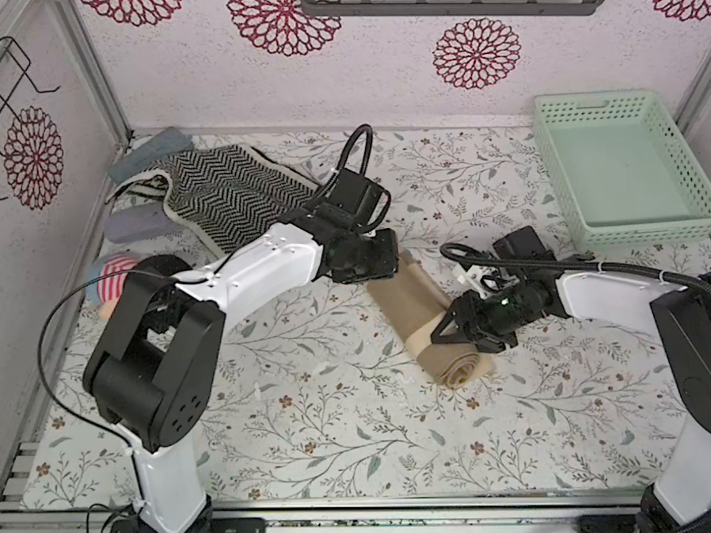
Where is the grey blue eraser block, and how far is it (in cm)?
(171, 142), 118.6 cm
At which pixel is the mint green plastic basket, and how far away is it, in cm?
(623, 171), 117.6 cm
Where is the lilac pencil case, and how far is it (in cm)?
(134, 222), 107.3 cm
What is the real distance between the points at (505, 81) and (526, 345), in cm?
53.9
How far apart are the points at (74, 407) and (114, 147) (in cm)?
57.8
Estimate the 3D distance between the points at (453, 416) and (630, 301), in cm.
37.9
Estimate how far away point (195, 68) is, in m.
1.153
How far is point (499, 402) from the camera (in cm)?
88.3
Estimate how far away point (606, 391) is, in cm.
89.2
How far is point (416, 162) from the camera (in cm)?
118.9
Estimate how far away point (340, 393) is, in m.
0.889
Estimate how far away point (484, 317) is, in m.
0.842
